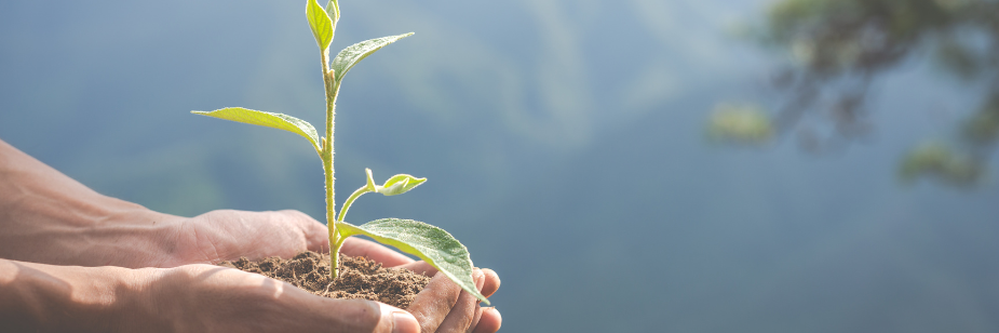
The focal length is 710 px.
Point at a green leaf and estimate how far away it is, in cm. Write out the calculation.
Pixel: (421, 247)
Opposite edges: (337, 222), (488, 300)
Span in pixels = sqrt((488 - 337)^2 + (300 - 222)^2) = 170 px
True span ≈ 7.7 cm
Depth = focal length * true span / span in pixels = 710 * 7.7 / 170 = 32.2 cm
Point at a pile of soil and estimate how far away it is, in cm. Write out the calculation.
Pixel: (348, 279)
Opposite edges: (218, 264), (426, 285)
Span in pixels = sqrt((426 - 218)^2 + (285 - 264)^2) = 209 px
True span ≈ 11.3 cm
Depth = focal length * true span / span in pixels = 710 * 11.3 / 209 = 38.4 cm
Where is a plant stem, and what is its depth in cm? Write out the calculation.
Pixel: (328, 167)
Opposite edges: (326, 50), (335, 279)
Span in pixels = sqrt((335 - 326)^2 + (279 - 50)^2) = 229 px
True span ≈ 11.8 cm
Depth = focal length * true span / span in pixels = 710 * 11.8 / 229 = 36.6 cm
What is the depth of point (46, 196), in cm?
50.5
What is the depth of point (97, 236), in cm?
49.2
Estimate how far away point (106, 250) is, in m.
0.48
